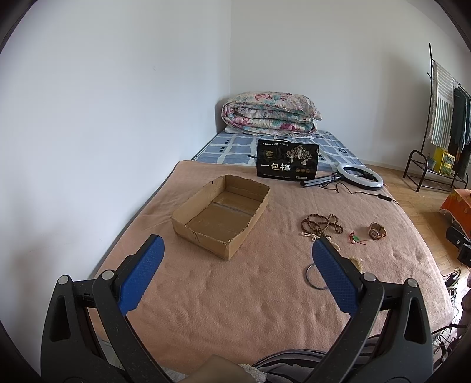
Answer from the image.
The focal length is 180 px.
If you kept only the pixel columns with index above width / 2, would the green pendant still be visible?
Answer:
yes
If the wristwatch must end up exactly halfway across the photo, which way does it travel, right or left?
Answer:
left
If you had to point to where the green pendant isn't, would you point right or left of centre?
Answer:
left
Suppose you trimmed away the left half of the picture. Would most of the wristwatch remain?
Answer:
yes
